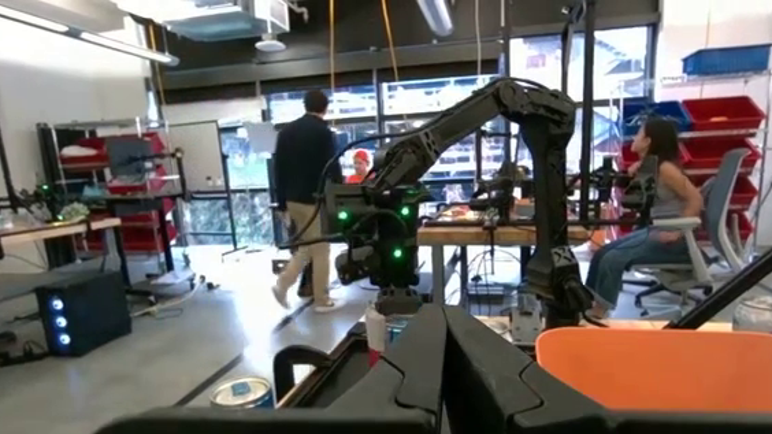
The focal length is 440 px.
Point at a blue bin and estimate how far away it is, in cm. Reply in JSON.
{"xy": [739, 59], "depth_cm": 410.9}
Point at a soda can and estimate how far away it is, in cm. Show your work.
Position in the image: (242, 392)
Endpoints: (212, 392), (273, 392)
Size in the image = 273 - 212 = 61 px
Real size: about 5.3 cm
Depth = focal length * real size / size in the image = 440 * 5.3 / 61 = 38.2 cm
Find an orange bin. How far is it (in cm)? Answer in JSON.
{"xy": [645, 370], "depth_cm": 50.7}
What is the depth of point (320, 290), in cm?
371.7
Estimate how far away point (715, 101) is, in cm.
432.8
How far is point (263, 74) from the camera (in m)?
4.885
